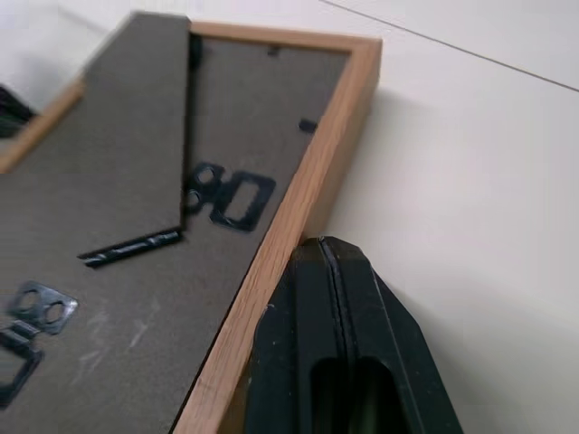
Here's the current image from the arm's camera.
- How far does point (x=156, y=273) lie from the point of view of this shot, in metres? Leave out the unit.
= 0.101
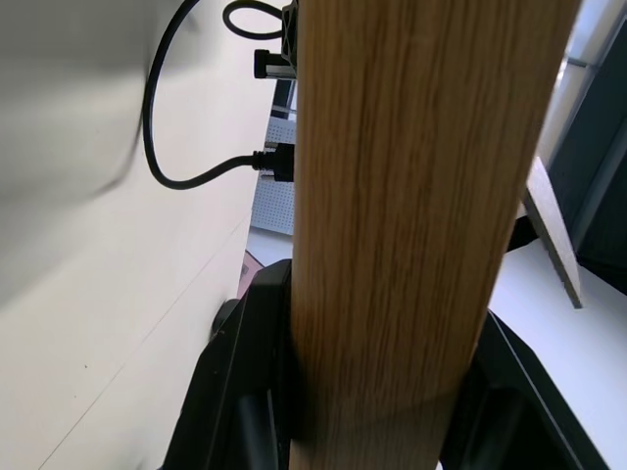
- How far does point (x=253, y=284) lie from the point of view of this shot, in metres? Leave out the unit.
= 0.077
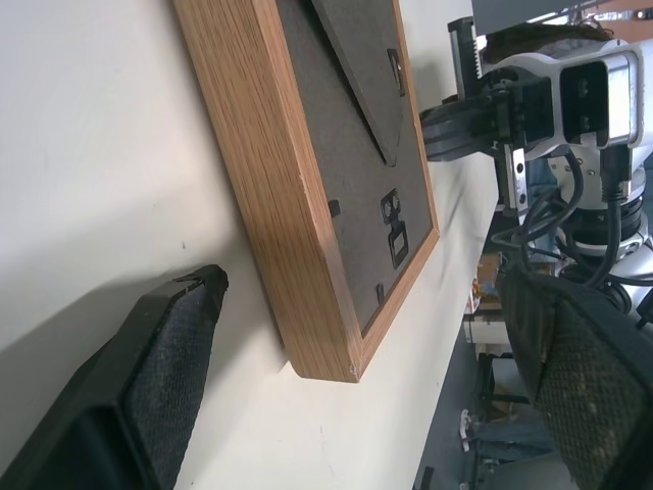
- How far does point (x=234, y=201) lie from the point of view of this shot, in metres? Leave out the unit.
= 0.115
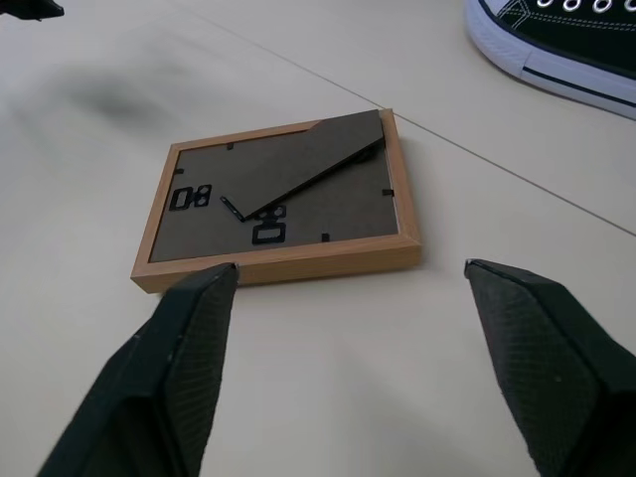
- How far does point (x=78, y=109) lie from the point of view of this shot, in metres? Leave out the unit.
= 0.389
